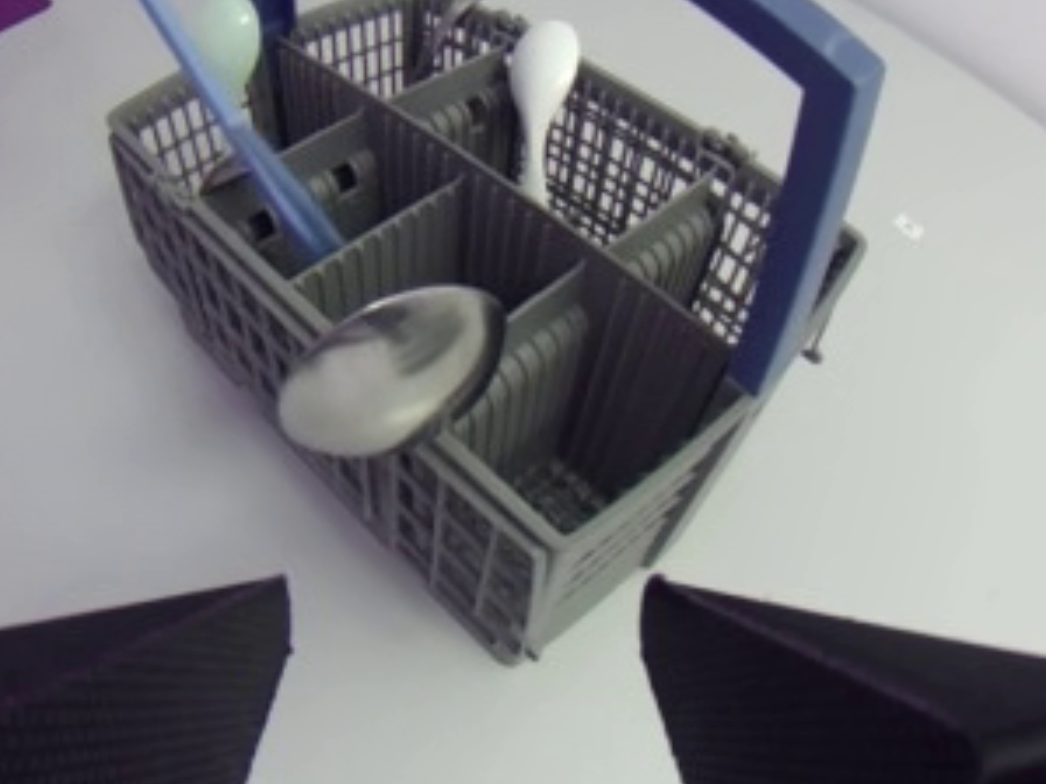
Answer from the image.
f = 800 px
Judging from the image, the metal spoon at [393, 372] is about 4.6 cm long.
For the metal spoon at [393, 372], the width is 2.6 cm.
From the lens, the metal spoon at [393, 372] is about 13.7 cm away.
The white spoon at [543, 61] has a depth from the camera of 27.3 cm.
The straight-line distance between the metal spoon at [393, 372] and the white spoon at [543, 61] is 18.4 cm.
